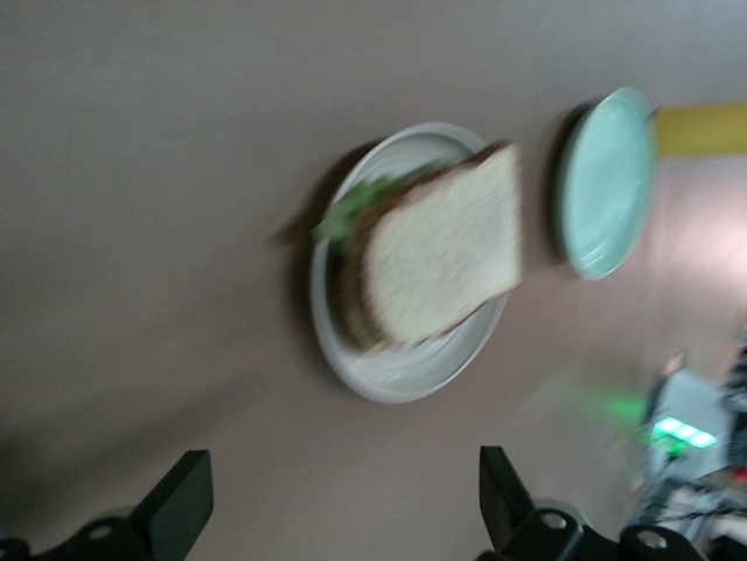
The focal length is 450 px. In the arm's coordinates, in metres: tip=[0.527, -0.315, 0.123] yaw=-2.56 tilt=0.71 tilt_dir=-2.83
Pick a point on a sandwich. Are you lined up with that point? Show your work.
Sandwich: at (426, 242)
Going straight down, the gripper lands at: (213, 348)
Error right in the image ≈ 0.126 m
Error up in the image ≈ 0.052 m
Image right, in the arm's axes = (cos(yaw), sin(yaw)) = (cos(-2.56), sin(-2.56)) = (-0.836, -0.549)
Image up, in the arm's axes = (-sin(yaw), cos(yaw)) = (0.549, -0.836)
Move = error right × image right + error up × image up = 0.126 × (-0.836, -0.549) + 0.052 × (0.549, -0.836) = (-0.077, -0.113) m
Goal = tip + move = (0.527, -0.315) + (-0.077, -0.113) = (0.450, -0.428) m
Distance to move = √((-0.077)² + (-0.113)²) = 0.137 m
Lined up (within 0.02 m)? 0.137 ≥ 0.02, so no
